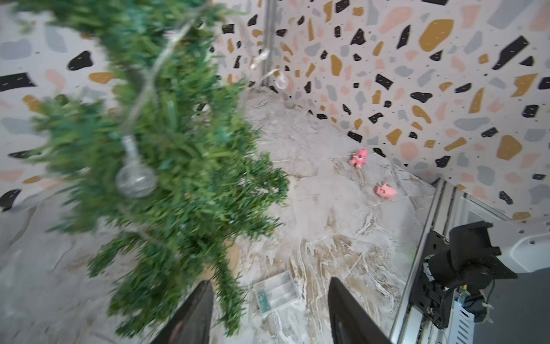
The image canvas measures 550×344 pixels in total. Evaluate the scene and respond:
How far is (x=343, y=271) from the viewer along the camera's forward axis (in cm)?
41.5

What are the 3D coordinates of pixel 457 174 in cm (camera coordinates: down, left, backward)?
(-1.4, -57.3, -59.4)

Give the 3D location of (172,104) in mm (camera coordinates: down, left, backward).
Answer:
(-42, 59, -115)

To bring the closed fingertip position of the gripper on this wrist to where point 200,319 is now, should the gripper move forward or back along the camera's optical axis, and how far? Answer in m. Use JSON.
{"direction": "back", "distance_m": 0.017}

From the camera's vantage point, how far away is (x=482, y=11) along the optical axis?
1.354ft

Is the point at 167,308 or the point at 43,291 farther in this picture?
the point at 43,291

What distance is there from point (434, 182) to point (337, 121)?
37.5 centimetres

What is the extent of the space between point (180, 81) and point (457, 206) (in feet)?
2.499

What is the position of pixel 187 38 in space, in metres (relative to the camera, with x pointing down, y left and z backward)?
(-0.077, 0.049, -0.112)

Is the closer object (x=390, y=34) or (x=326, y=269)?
(x=326, y=269)

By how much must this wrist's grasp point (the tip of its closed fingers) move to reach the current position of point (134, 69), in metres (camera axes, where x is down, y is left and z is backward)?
(-0.105, 0.073, -0.007)

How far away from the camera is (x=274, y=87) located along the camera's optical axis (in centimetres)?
84.0

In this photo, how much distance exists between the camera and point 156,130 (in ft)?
0.371

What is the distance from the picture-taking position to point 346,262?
427 millimetres

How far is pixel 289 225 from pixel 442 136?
52.0cm

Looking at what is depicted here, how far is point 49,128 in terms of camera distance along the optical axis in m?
0.106

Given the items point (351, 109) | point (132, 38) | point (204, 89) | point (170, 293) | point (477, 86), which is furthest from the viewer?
point (351, 109)

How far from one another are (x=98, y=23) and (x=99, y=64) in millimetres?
466

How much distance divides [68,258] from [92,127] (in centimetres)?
41.8

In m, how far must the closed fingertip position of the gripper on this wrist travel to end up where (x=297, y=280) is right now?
0.336

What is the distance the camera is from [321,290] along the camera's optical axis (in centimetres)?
38.9

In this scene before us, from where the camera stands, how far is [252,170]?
0.813ft

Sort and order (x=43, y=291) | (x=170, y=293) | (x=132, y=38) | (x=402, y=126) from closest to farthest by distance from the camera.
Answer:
(x=132, y=38), (x=170, y=293), (x=43, y=291), (x=402, y=126)

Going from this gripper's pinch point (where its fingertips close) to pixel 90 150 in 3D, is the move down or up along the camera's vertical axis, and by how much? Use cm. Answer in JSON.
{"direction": "up", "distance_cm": 6.6}

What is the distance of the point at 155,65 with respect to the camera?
102 mm

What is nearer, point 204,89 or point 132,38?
point 132,38

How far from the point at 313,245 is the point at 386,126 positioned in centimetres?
46.9
